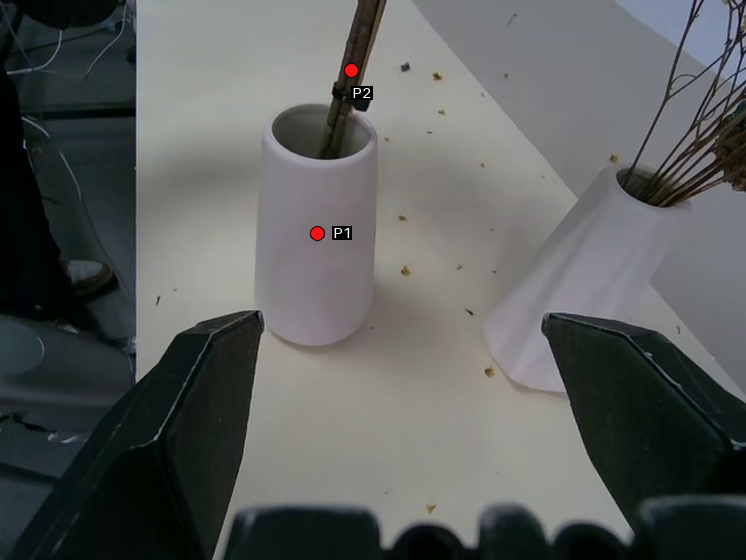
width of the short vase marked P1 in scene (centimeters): 6
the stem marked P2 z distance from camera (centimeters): 20
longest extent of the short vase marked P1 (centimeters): 15
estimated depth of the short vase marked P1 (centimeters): 24
